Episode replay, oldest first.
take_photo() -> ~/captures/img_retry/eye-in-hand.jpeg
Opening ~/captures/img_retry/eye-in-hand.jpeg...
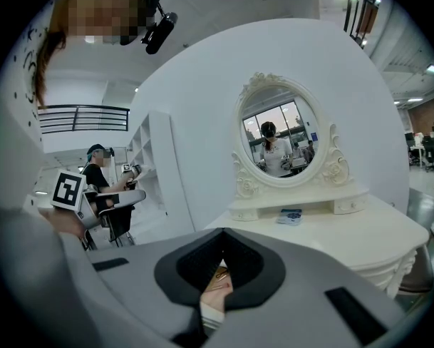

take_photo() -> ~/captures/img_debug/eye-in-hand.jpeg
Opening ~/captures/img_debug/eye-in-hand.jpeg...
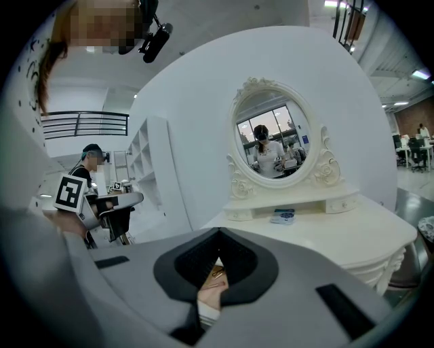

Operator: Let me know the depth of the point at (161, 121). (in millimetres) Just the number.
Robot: 1061
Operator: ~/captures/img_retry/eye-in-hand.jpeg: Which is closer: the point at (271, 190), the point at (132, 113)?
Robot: point at (271, 190)
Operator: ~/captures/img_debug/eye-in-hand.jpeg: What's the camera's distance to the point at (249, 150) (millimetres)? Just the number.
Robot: 642
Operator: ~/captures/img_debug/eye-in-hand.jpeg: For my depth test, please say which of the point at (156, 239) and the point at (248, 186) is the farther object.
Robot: point at (156, 239)
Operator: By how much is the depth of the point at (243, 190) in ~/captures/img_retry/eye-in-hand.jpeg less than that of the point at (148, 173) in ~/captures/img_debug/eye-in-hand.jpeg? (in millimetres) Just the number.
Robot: 356
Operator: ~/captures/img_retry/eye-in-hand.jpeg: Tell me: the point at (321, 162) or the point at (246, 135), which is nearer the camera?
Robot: point at (321, 162)
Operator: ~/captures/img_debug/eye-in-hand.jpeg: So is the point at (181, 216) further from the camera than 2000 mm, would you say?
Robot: no
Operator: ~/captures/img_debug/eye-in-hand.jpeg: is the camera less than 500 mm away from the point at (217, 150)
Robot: no
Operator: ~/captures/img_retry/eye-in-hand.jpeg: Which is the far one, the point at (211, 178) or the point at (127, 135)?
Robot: point at (127, 135)
